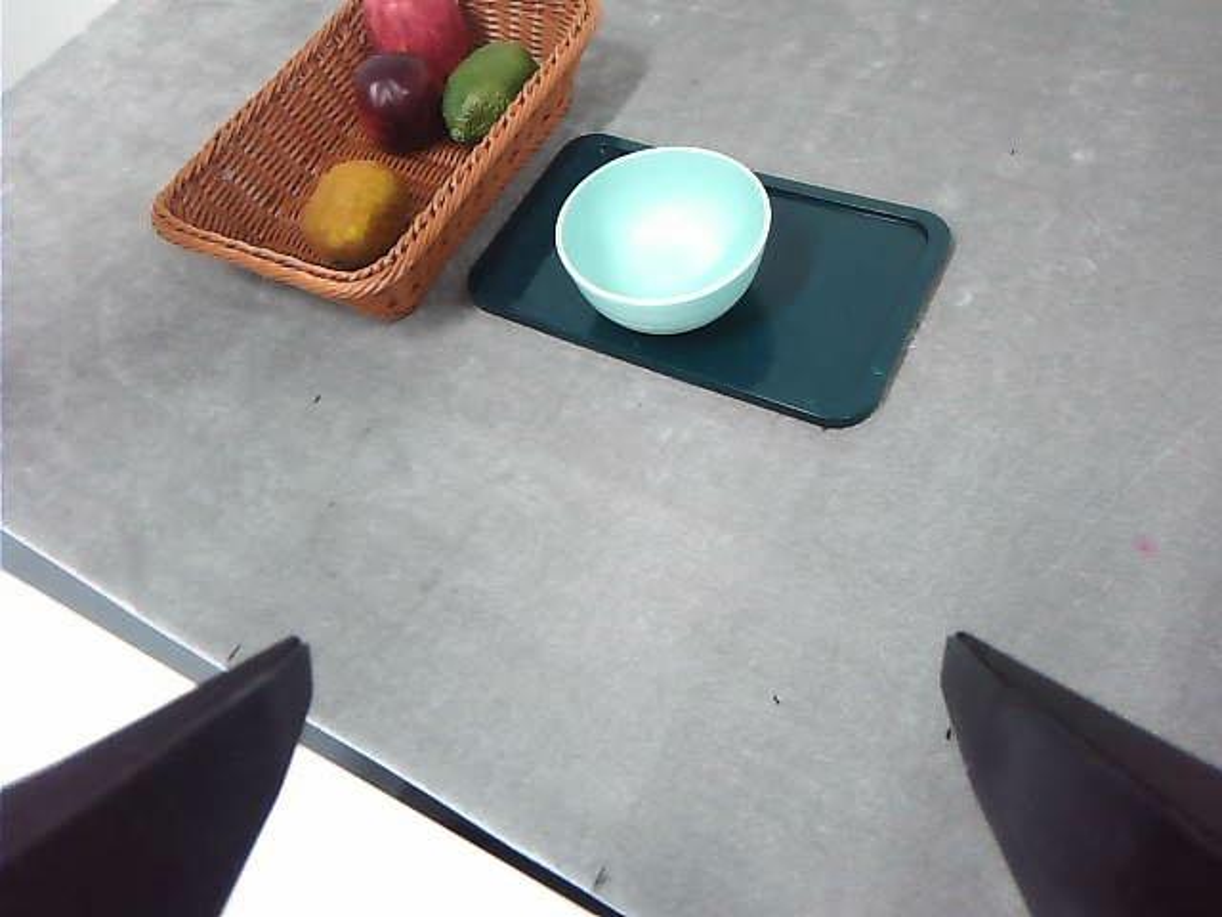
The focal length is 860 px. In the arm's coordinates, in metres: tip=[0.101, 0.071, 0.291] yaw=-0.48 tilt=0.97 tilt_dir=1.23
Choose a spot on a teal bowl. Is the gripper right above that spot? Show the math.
Teal bowl: at (663, 230)
Going straight down, the gripper lands at: (757, 905)
Error right in the picture ≈ -0.026 m
Error up in the picture ≈ 0.364 m
Picture right, in the arm's axes = (cos(yaw), sin(yaw)) = (cos(-0.48), sin(-0.48)) = (0.887, -0.462)
Picture up, in the arm's axes = (-sin(yaw), cos(yaw)) = (0.462, 0.887)
Move = error right · picture right + error up · picture up = -0.026 · (0.887, -0.462) + 0.364 · (0.462, 0.887) = (0.145, 0.335) m
Goal = tip + move = (0.101, 0.071) + (0.145, 0.335) = (0.246, 0.406) m
Length of the move = √(0.145² + 0.335²) = 0.365 m
Lined up (within 0.02 m)? 0.365 ≥ 0.02, so no
